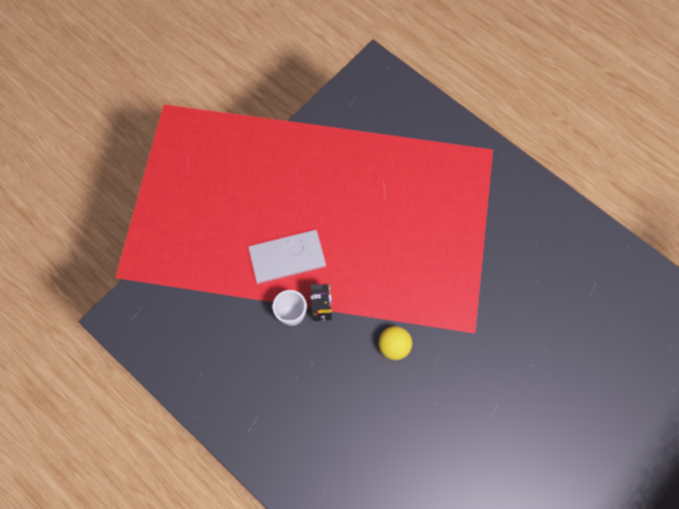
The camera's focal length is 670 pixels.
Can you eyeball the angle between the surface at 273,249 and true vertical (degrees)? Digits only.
90
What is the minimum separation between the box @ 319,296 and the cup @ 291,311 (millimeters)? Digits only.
9
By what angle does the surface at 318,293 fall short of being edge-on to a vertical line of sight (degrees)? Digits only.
90
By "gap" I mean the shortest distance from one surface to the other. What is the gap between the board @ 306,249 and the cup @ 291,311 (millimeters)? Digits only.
54
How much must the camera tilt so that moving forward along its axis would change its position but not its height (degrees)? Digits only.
71
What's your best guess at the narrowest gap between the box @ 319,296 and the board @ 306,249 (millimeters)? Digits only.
48
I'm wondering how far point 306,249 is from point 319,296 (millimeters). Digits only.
130
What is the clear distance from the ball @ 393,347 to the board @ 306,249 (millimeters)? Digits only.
162
